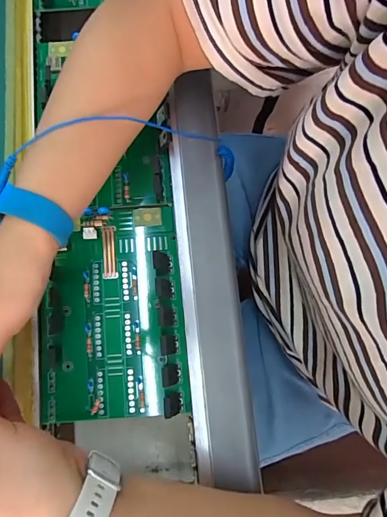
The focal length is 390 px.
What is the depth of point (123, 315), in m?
0.318
